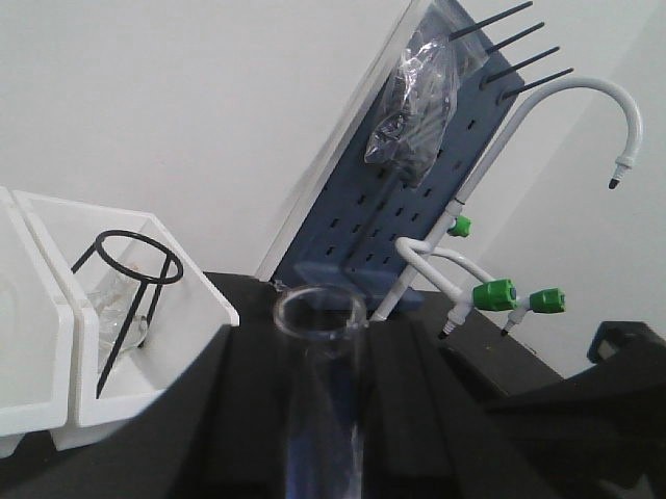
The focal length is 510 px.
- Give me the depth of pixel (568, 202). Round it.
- 1.33 m
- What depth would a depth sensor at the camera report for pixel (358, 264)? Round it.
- 1.02 m
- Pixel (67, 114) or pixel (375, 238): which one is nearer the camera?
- pixel (67, 114)
